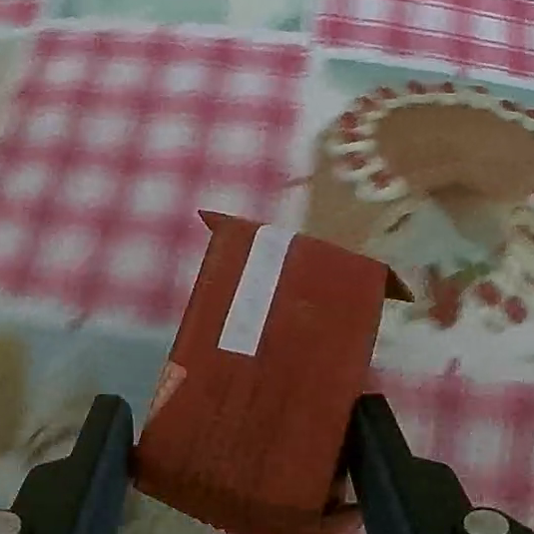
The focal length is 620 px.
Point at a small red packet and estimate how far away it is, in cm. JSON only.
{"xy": [267, 367], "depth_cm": 11.7}
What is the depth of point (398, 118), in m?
0.225
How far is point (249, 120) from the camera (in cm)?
23.0
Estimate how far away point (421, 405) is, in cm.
18.2
